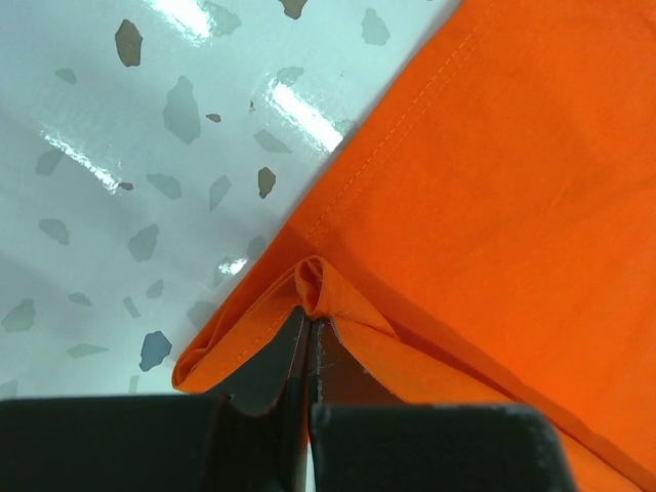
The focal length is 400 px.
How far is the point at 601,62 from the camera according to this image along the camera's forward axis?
0.585 ft

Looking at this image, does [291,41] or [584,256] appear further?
[584,256]

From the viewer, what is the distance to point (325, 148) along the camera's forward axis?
163 millimetres

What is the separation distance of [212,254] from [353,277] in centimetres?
6.5

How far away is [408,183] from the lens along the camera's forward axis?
17.8 cm

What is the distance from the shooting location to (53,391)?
0.569ft

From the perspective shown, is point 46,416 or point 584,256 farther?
point 584,256

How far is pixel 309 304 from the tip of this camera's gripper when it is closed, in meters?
0.006

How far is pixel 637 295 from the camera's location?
247mm

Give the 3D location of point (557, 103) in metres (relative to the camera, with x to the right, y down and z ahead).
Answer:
(0.102, -0.067, 0.181)

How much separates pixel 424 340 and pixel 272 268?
0.10 metres

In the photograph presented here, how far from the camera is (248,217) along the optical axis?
166mm

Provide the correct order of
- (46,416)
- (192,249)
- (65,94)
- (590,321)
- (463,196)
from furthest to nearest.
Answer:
1. (590,321)
2. (463,196)
3. (192,249)
4. (65,94)
5. (46,416)

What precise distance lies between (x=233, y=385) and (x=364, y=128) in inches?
4.68

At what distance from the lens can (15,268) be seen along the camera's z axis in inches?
5.91

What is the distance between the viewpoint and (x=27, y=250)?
149 millimetres

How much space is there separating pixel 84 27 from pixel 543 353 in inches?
10.86

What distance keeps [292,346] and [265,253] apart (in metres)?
0.08

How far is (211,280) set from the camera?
173 millimetres

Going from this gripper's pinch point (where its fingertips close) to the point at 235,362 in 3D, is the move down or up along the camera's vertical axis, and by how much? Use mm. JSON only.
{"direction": "down", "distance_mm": 24}

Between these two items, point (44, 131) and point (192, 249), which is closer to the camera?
point (44, 131)

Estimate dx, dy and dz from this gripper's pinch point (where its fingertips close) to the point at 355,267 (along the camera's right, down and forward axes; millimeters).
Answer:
(18, -16, 39)

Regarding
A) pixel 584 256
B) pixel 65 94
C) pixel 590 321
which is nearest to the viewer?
pixel 65 94

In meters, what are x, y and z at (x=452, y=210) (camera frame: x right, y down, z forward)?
(0.056, -0.018, 0.189)

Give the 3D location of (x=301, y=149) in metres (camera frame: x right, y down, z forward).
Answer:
(-0.013, -0.040, 0.161)

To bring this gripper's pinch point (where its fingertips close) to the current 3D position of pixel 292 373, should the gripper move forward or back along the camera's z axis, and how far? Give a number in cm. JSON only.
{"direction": "back", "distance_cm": 6.2}

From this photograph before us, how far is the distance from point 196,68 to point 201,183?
1.64 inches
